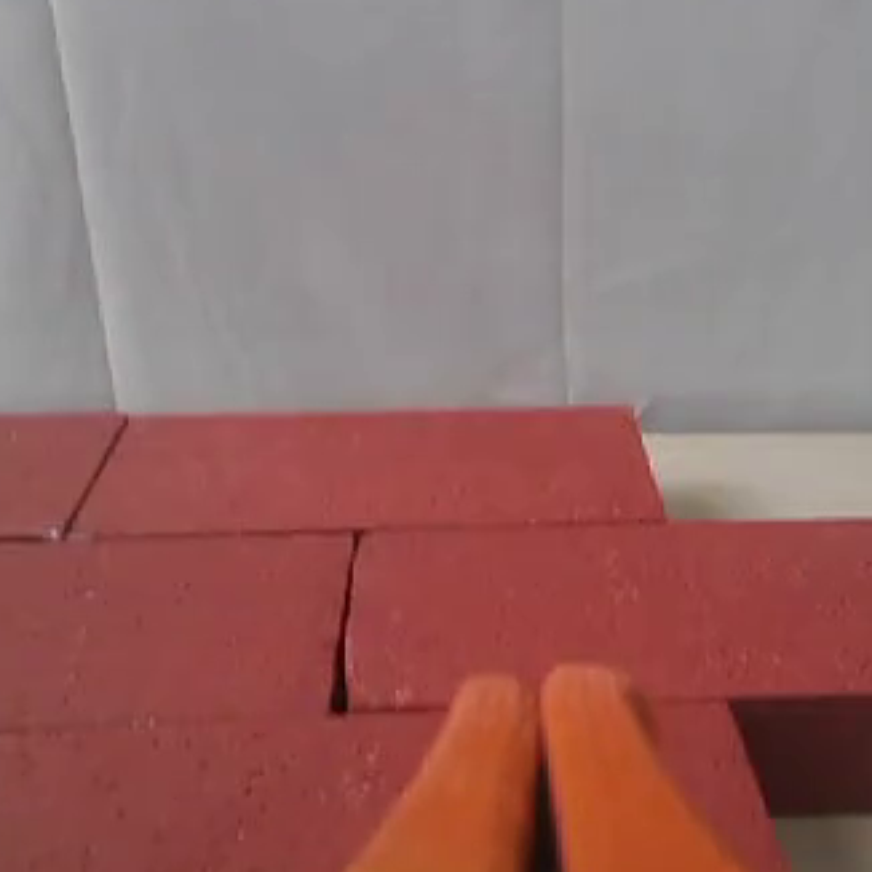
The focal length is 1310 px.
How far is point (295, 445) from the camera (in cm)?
58.9
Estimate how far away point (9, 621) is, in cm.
46.0
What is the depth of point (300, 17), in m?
0.651
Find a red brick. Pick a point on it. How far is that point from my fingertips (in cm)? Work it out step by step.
Where the fingertips would meet: at (547, 770), depth ≈ 12.0 cm
Red brick: at (226, 474), depth ≈ 56.4 cm
Ahead = object depth - fingertip depth = 56.4 - 12.0 = 44.4 cm
Right of the fingertips ≈ -13.9 cm
Down from the fingertips ≈ -0.9 cm
Distance = √(ahead² + right² + down²) = √(44.4² + (-13.9)² + (-0.9)²) = 46.5 cm
